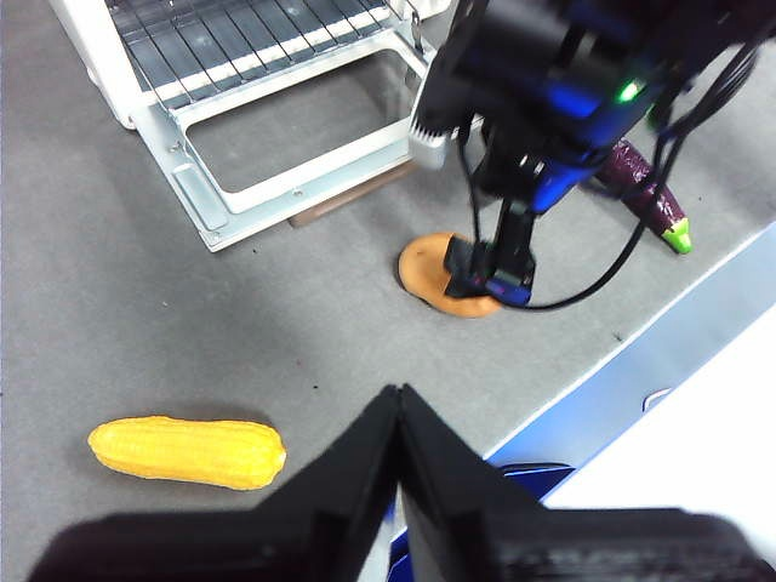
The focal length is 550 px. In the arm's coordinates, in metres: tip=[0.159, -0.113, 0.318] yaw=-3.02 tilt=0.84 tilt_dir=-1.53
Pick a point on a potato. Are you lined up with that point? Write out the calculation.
Potato: pixel (435, 270)
Going straight down, the gripper lands at: (360, 533)
Offset right in the image ≈ 0.057 m
Offset up in the image ≈ 0.201 m
Image right, in the arm's axes = (cos(yaw), sin(yaw)) = (cos(-3.02), sin(-3.02)) = (-0.993, -0.121)
Image up, in the arm's axes = (-sin(yaw), cos(yaw)) = (0.121, -0.993)
Move = offset right × image right + offset up × image up = 0.057 × (-0.993, -0.121) + 0.201 × (0.121, -0.993) = (-0.032, -0.206) m
New position = tip + move = (0.159, -0.113) + (-0.032, -0.206) = (0.127, -0.319) m
Length of the move = √((-0.032)² + (-0.206)²) = 0.208 m
Lined up (within 0.02 m)? 0.208 ≥ 0.02, so no
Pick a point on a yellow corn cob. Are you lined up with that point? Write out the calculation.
Yellow corn cob: pixel (188, 452)
Going straight down, the gripper lands at: (360, 533)
Offset right in the image ≈ -0.120 m
Offset up in the image ≈ 0.048 m
Image right, in the arm's axes = (cos(yaw), sin(yaw)) = (cos(-3.02), sin(-3.02)) = (-0.993, -0.121)
Image up, in the arm's axes = (-sin(yaw), cos(yaw)) = (0.121, -0.993)
Move = offset right × image right + offset up × image up = -0.120 × (-0.993, -0.121) + 0.048 × (0.121, -0.993) = (0.125, -0.033) m
New position = tip + move = (0.159, -0.113) + (0.125, -0.033) = (0.284, -0.146) m
Length of the move = √(0.125² + (-0.033)²) = 0.129 m
Lined up (within 0.02 m)? 0.129 ≥ 0.02, so no
